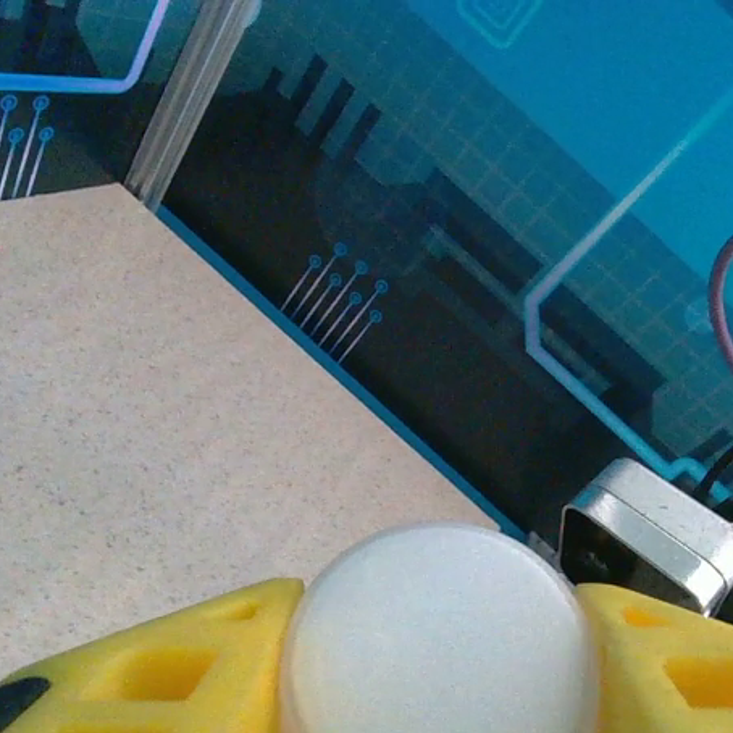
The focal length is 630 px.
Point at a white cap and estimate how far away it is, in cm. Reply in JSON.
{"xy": [438, 657], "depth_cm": 7.3}
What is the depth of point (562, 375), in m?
0.79
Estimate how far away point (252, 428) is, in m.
0.70
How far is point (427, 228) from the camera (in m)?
0.78
